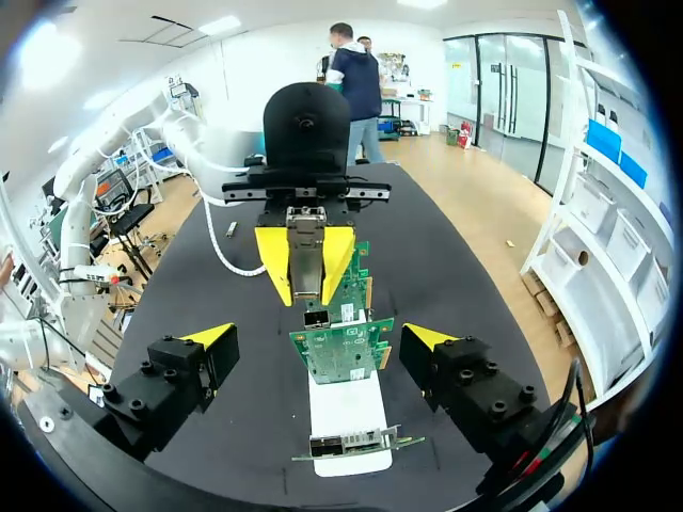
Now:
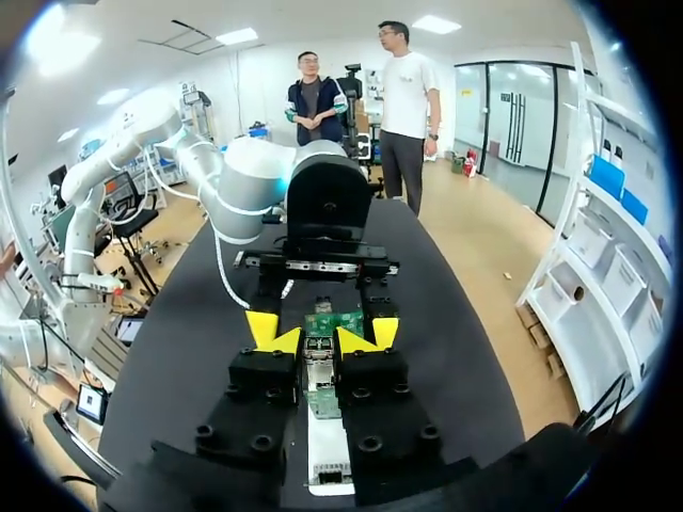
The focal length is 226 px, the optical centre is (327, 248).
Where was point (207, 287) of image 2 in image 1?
[201, 259]
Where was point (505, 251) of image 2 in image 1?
[505, 219]
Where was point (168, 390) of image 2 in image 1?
hidden
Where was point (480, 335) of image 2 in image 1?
[490, 286]
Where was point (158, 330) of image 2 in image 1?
[152, 307]
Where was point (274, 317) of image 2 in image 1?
moved
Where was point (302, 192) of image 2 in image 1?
[277, 115]
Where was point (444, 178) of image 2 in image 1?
[439, 151]
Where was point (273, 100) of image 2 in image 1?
[261, 84]
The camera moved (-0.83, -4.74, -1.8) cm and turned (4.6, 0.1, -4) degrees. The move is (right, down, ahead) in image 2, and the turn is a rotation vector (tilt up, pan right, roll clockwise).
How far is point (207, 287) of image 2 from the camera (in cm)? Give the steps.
Match in image 1: (201, 259)
Lens distortion: too large to triangulate
Estimated depth ≈ 44.1 cm
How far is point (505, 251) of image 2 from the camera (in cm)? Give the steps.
Match in image 1: (505, 219)
Lens distortion: too large to triangulate
Estimated depth ≈ 156.3 cm
